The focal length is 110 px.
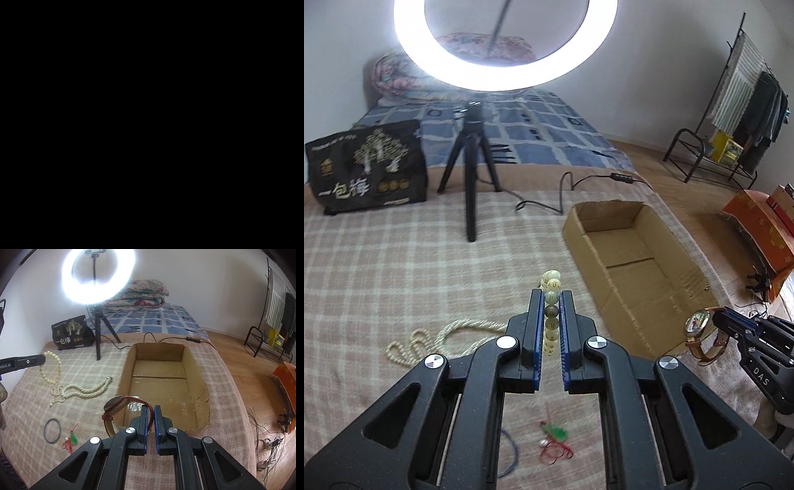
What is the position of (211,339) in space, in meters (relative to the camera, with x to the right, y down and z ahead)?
(0.829, -0.415, 1.301)

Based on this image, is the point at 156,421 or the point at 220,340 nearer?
the point at 156,421

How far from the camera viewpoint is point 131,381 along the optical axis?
0.297 m

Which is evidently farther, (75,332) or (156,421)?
(75,332)

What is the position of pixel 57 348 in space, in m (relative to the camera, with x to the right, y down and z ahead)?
(-0.514, -0.132, 0.487)

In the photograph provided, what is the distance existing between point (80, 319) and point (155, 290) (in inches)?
28.62

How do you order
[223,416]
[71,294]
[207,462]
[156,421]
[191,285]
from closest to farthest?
1. [207,462]
2. [156,421]
3. [223,416]
4. [71,294]
5. [191,285]

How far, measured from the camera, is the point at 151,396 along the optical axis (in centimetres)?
26.9

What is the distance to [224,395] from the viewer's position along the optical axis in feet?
0.850

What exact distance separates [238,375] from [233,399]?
0.805 m

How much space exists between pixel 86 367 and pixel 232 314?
193.7 cm

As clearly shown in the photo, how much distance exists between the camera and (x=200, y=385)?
23.3 cm

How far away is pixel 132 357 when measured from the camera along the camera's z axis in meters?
0.336

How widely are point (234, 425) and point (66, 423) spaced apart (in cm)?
41.3

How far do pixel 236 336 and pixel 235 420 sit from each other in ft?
6.309

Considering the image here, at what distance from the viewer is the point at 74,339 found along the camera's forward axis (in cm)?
43.7

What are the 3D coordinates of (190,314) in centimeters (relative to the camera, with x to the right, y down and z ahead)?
(59.0, -79.1, 140.1)

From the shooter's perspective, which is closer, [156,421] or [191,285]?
[156,421]

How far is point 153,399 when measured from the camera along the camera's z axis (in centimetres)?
26.1

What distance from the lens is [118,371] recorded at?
34.2cm

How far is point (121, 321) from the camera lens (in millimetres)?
741

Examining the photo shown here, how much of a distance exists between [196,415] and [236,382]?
0.807m

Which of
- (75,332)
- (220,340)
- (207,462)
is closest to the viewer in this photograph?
(207,462)
